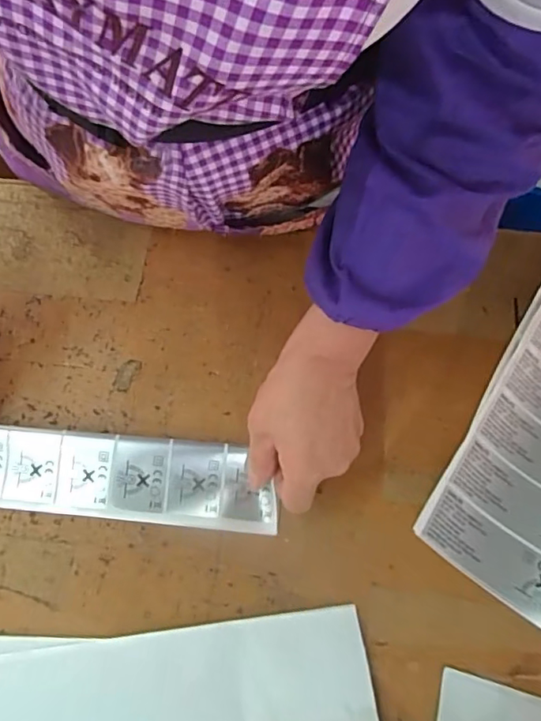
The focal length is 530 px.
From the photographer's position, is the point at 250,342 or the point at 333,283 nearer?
the point at 333,283

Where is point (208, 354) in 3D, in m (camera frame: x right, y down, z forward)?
(-0.053, -0.006, 0.433)

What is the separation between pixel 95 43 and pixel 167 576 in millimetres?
346

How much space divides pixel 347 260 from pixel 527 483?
22.8cm

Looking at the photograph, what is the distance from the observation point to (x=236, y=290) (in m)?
0.449

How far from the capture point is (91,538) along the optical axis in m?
0.394

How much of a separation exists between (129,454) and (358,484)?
0.177m

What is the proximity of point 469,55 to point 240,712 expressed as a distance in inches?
16.61

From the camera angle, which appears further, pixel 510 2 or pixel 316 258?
pixel 316 258

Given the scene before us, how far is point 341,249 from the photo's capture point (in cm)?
33.1

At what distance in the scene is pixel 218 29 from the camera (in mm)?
185

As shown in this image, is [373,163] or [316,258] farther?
[316,258]

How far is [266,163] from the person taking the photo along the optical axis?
1.095ft

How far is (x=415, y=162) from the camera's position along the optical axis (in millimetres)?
297

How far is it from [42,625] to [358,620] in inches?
8.86

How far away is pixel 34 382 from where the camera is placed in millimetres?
418

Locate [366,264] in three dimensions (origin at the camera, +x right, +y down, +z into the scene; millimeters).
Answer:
(57, -59, 324)

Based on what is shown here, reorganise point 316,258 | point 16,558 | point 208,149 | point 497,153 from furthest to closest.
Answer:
1. point 16,558
2. point 316,258
3. point 208,149
4. point 497,153

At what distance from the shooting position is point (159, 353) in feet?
1.410

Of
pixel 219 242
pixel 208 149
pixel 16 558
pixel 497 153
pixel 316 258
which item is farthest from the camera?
pixel 219 242

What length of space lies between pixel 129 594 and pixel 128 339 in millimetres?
192

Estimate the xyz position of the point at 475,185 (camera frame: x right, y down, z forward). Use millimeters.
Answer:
(112, -98, 300)

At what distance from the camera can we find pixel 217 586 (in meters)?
0.395
